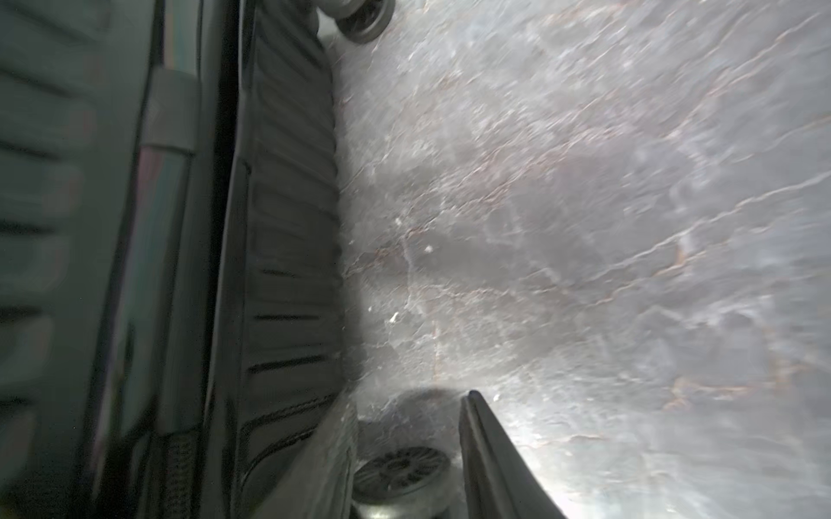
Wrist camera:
jaw tip to the wheel at pixel [362, 27] distance - 10.4in.
